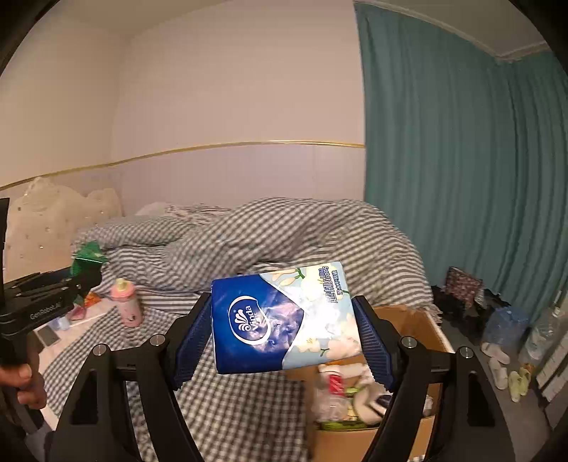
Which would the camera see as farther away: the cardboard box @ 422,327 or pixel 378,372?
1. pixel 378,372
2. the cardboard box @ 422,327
2
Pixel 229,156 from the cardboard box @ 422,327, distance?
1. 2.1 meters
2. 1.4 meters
2
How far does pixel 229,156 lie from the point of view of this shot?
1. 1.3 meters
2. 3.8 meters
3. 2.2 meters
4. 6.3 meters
1
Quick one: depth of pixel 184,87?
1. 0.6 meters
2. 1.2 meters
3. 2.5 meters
2
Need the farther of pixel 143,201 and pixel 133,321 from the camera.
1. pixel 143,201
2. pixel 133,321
1
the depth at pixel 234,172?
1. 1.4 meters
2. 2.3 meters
1
